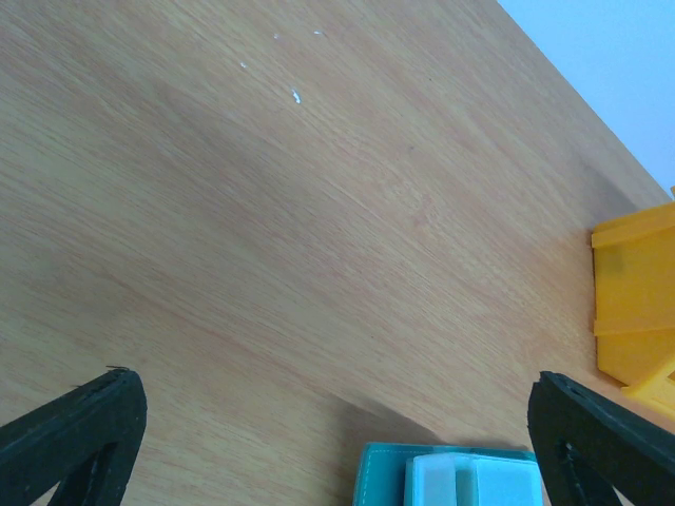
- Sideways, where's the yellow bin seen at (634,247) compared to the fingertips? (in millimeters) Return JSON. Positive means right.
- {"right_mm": 258}
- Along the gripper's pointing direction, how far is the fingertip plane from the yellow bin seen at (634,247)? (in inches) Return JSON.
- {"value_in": 10.1}
